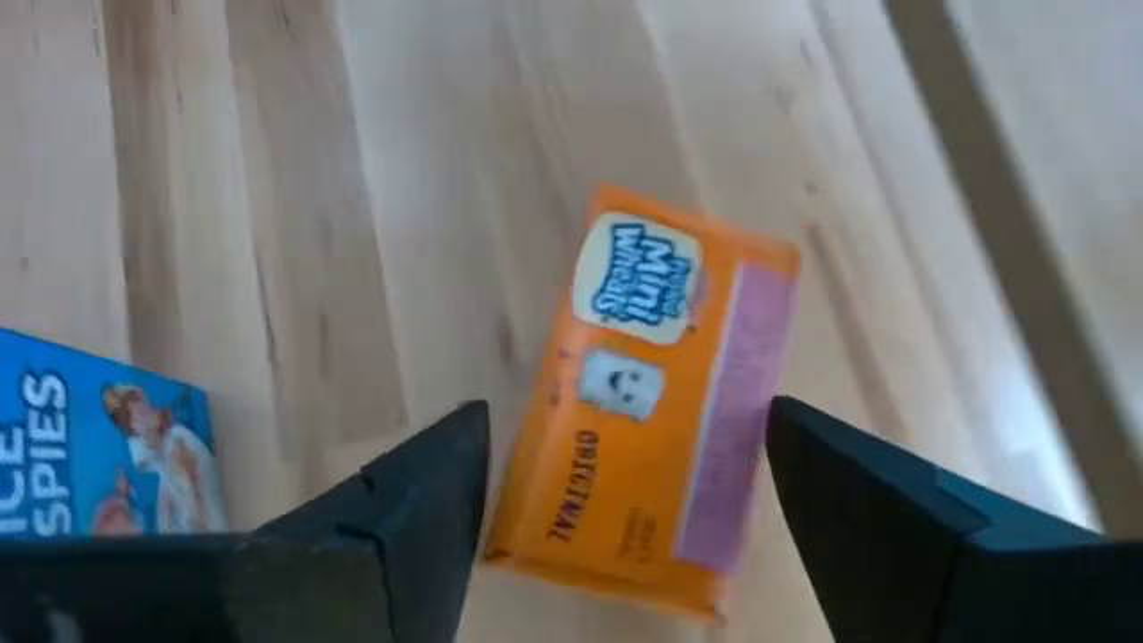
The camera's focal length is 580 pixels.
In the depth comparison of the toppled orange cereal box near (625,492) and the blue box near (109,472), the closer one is the toppled orange cereal box.
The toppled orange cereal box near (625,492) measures 0.040 m across.
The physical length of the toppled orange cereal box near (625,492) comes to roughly 0.067 m.
